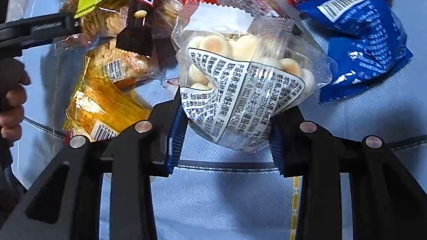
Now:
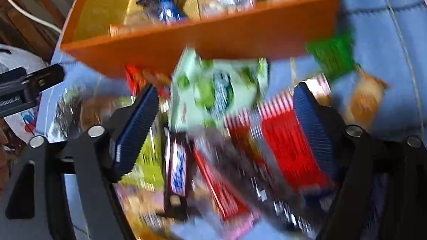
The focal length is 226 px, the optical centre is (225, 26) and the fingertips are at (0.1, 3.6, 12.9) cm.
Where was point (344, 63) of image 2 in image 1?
out of view
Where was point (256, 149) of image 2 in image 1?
out of view
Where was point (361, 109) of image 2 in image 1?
out of view
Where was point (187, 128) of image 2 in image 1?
out of view
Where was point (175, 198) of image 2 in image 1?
[141, 10]
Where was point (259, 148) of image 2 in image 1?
out of view
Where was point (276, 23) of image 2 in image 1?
out of view
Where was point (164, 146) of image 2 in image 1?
out of view
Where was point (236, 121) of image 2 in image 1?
out of view
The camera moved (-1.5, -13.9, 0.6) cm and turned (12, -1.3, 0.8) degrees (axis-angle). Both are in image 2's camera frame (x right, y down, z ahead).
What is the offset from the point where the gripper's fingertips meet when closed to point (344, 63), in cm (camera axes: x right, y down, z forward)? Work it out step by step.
Same point in image 1: out of view, so can't triangulate
Depth by eye ~ 21.7 cm
Right of the camera ~ 12.8 cm
Down from the camera ~ 4.0 cm
Offset = (right, down, depth) - fingertips = (12.8, 4.0, 21.7) - (0.1, 3.6, 12.9) = (12.7, 0.4, 8.8) cm
Would closing now pinch that exact spot? no
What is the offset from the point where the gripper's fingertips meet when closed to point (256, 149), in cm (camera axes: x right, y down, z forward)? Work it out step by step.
Same point in image 1: out of view, so can't triangulate
Depth by eye ~ 16.7 cm
Right of the camera ~ 2.6 cm
Down from the camera ~ 10.3 cm
Offset = (right, down, depth) - fingertips = (2.6, 10.3, 16.7) - (0.1, 3.6, 12.9) = (2.5, 6.7, 3.8) cm
Would closing now pinch that exact spot? no
